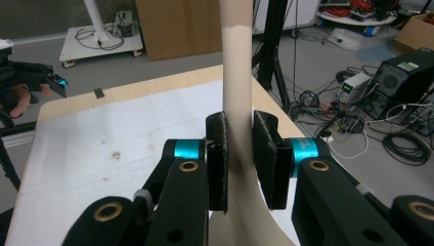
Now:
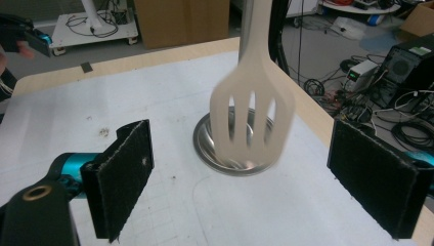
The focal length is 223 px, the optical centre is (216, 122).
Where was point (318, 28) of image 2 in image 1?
[316, 39]
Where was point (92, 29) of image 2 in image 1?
[99, 42]
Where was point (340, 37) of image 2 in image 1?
[337, 48]
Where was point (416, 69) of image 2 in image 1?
[404, 83]
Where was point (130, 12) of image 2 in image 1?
[135, 25]
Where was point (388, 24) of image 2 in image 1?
[384, 34]
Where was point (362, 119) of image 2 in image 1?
[355, 130]
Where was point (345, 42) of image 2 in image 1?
[341, 53]
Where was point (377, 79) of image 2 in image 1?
[369, 92]
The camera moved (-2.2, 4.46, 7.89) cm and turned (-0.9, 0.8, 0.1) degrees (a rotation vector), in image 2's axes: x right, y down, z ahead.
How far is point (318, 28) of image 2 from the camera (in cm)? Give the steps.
Match in image 1: (316, 39)
Lens distortion: small
Corrected for the turn = (316, 39) rotated by (0.9, -0.8, -0.1) degrees = (313, 35)
Disparity in y = 35 − 28 = 7 px, too small to triangulate
Estimated depth ≈ 223.7 cm
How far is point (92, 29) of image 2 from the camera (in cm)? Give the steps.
Match in image 1: (99, 42)
Lens distortion: small
Corrected for the turn = (99, 42) rotated by (0.9, -0.8, -0.1) degrees = (94, 38)
Disparity in y = 38 − 29 = 9 px, too small to triangulate
Estimated depth ≈ 186.5 cm
